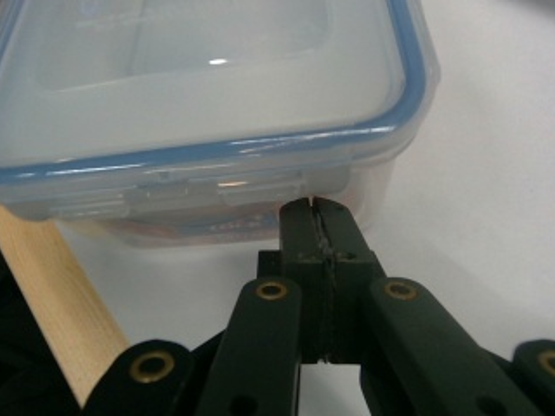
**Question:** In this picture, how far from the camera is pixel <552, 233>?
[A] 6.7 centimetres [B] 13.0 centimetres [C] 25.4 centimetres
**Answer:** B

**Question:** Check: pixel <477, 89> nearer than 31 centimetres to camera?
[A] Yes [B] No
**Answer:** A

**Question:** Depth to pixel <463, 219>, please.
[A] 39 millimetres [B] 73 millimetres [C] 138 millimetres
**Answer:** C

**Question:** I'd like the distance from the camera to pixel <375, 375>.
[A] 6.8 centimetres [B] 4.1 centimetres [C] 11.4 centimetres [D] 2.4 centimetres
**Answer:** A

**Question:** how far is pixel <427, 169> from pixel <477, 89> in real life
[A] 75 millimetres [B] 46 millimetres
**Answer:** B

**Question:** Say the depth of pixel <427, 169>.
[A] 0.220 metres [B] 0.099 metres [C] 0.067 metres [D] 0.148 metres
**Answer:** D

